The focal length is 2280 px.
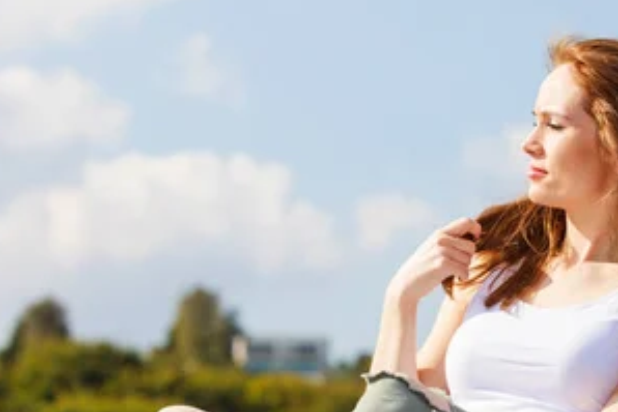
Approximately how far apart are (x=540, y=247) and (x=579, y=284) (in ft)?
0.72

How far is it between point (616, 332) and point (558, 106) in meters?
0.51

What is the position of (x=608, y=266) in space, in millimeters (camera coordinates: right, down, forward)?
(615, 123, 4663)

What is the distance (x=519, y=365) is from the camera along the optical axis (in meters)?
4.46

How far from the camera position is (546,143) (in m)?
4.66

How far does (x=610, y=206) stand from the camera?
15.4 feet

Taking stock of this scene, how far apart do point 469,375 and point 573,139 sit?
54 cm

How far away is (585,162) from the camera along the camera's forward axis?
4654 mm

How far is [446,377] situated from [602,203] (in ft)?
1.58

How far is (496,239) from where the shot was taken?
4.89m

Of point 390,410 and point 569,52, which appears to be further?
point 569,52

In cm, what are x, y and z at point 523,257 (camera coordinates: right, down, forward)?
(45, 11, 482)

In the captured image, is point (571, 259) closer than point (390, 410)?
No

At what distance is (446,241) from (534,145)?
0.29 meters

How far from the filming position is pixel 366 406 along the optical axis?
3.84 metres

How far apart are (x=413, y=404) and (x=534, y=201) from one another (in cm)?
109

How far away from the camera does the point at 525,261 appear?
4802 mm

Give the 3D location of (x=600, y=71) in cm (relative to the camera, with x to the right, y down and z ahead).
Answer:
(60, -28, 466)

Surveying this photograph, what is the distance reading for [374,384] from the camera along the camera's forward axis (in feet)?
12.9

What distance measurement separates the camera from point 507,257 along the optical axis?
4842 mm
